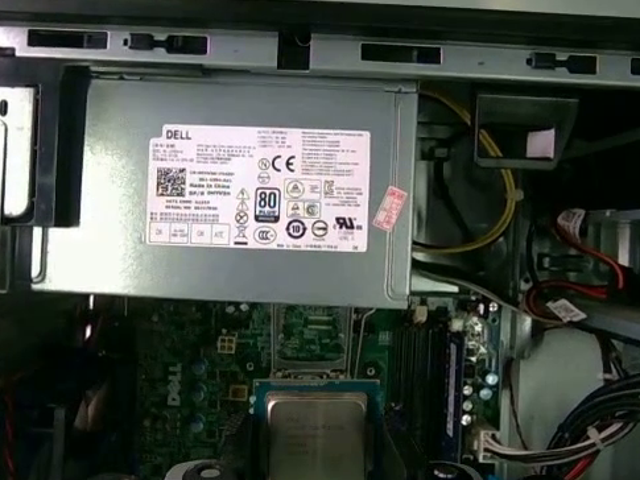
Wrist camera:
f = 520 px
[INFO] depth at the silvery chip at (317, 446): 15.3 centimetres
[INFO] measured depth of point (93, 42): 17.0 centimetres
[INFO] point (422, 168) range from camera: 34.0 centimetres
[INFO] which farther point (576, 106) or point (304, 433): point (576, 106)
